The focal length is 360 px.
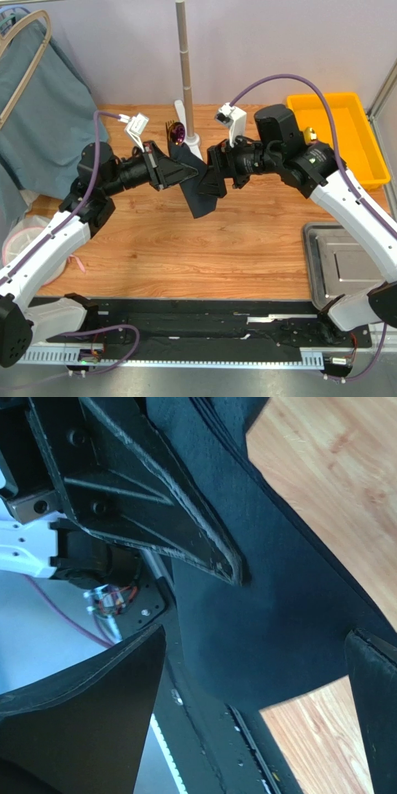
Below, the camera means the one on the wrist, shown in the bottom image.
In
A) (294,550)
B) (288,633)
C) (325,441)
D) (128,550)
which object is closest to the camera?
(294,550)

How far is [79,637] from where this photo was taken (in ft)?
2.22

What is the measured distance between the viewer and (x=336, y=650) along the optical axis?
0.14m

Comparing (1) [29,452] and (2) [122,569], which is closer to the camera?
(1) [29,452]

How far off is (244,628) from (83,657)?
56.5 cm

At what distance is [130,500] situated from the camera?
151 millimetres

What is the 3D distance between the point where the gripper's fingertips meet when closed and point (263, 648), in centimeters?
1.2

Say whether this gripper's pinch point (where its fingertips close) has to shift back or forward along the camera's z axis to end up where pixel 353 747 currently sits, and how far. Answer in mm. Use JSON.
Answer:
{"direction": "forward", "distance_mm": 237}

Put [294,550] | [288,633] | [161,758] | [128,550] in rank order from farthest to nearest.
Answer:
1. [128,550]
2. [161,758]
3. [288,633]
4. [294,550]

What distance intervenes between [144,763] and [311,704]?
0.28 metres

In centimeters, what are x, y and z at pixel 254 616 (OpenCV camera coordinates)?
(2.3, 0.9, 14.6)

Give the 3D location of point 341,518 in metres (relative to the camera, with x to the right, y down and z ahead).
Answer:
(0.178, -0.097, 0.422)

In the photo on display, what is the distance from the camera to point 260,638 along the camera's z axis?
0.500 ft

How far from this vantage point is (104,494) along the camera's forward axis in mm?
158

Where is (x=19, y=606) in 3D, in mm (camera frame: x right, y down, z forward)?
(-362, 22, 792)

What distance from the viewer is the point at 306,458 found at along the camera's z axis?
1.501 ft

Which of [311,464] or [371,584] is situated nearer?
[371,584]

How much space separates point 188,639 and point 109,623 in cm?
46.7

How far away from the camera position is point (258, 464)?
500 millimetres

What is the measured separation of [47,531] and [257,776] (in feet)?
1.32

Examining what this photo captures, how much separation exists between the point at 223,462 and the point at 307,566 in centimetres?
4.5

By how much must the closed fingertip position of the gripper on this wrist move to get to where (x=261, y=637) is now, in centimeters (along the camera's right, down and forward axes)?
(0.4, 0.2, 0.4)

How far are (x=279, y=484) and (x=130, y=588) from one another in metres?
0.28

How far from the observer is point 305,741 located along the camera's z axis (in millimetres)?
417

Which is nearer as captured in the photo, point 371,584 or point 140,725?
point 140,725

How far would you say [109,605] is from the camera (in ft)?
2.03

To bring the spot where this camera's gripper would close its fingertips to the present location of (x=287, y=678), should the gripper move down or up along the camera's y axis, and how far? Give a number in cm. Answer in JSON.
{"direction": "down", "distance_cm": 2.3}
